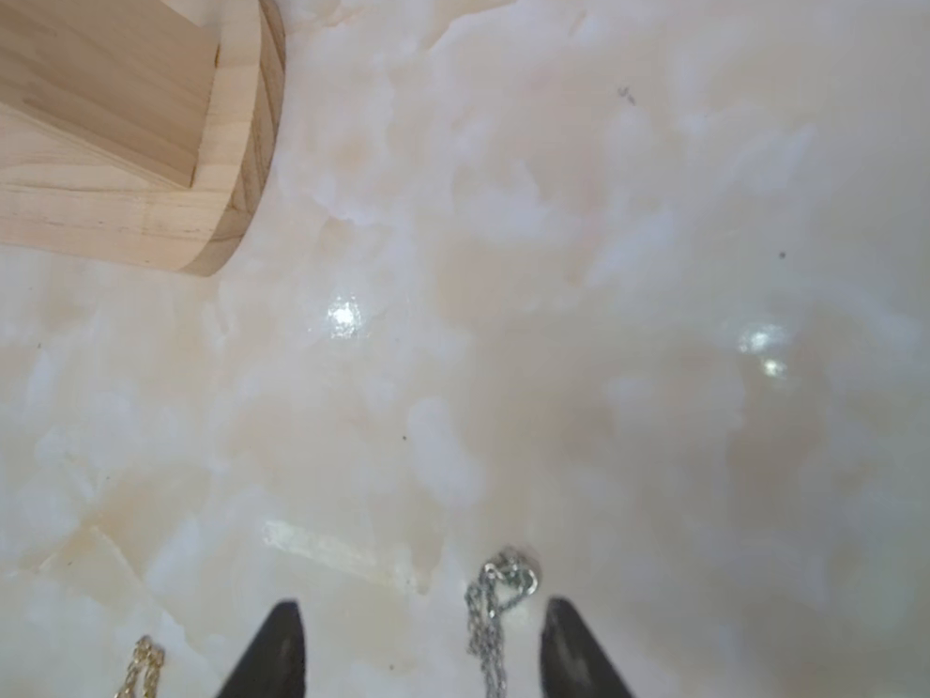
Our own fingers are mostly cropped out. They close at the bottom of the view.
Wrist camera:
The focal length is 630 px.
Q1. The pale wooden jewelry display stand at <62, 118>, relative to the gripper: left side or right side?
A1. left

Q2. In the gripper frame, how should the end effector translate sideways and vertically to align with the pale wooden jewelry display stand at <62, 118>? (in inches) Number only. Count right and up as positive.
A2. (-3.3, 2.2)

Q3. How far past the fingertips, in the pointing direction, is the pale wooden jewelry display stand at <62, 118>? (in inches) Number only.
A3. 3.3

